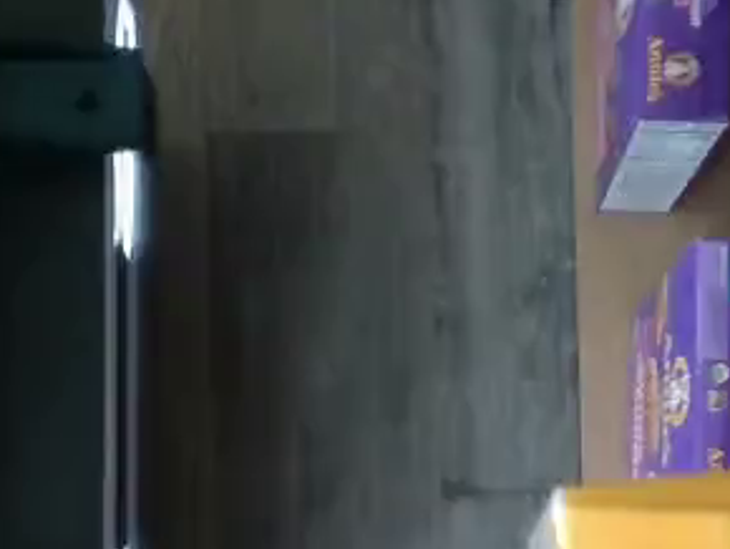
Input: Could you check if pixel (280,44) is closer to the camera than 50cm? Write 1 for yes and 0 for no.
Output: 0
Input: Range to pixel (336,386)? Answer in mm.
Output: 980mm
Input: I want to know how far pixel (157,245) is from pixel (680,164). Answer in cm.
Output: 36.4cm
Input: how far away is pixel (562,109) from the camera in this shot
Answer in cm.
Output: 101.5cm
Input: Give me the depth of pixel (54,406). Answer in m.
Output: 0.643m
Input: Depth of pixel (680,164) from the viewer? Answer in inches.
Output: 31.5in
